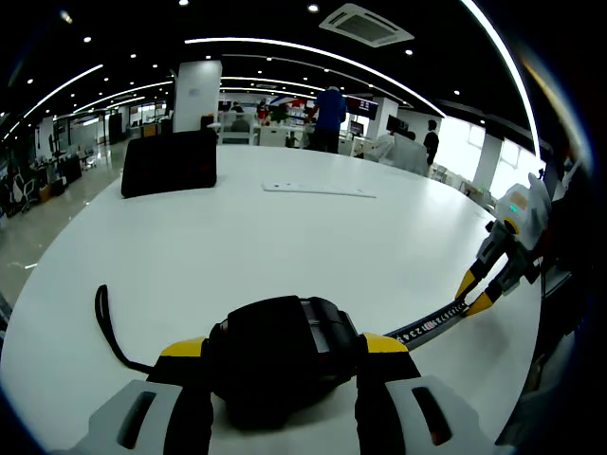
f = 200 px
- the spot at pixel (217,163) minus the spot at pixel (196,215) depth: 263 millimetres.
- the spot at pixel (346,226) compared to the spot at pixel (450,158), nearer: The spot at pixel (346,226).
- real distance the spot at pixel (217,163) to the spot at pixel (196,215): 339 millimetres.
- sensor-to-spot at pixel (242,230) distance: 282 millimetres.
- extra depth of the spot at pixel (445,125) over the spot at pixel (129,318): 4012 millimetres.
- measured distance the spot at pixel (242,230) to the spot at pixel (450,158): 6628 millimetres.
